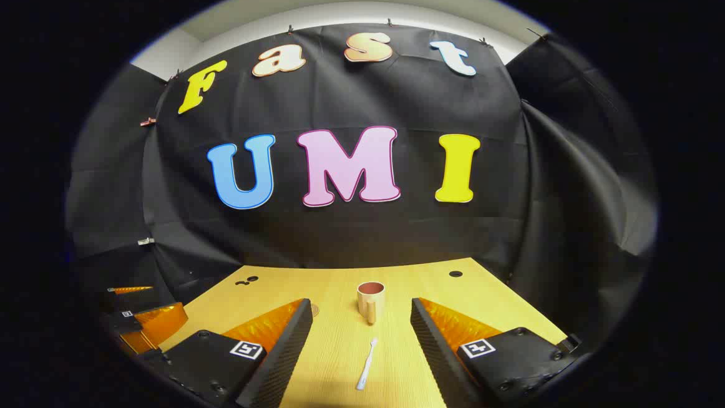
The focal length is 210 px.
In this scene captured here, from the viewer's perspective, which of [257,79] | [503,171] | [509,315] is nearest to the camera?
[509,315]

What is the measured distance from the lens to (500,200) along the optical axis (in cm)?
72.5

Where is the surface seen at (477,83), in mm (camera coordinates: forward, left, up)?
(594, -484, 582)

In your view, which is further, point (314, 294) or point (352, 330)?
point (314, 294)

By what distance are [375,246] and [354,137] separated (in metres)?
0.479

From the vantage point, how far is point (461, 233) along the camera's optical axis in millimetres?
768

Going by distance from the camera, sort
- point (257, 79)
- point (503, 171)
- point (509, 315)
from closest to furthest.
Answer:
point (509, 315)
point (257, 79)
point (503, 171)

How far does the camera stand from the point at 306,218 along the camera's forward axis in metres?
0.746

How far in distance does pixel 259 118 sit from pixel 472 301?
100.8 cm

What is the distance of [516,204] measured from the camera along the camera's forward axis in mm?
727

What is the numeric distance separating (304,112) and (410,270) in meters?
0.793

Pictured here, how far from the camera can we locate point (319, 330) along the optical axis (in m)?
0.415

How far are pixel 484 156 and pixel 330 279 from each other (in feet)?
2.731

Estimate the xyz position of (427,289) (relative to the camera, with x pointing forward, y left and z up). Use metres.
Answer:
(0.587, -0.218, -0.318)

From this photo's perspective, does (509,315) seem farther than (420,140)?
No

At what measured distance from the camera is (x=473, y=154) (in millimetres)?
681

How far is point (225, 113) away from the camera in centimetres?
60.0

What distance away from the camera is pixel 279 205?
725mm

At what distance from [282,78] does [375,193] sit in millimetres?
624

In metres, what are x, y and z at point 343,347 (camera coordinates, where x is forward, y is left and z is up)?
(0.348, 0.043, -0.373)

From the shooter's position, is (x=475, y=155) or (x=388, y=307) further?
(x=475, y=155)

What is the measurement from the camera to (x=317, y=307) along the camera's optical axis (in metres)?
0.530

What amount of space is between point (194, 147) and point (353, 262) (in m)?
0.931
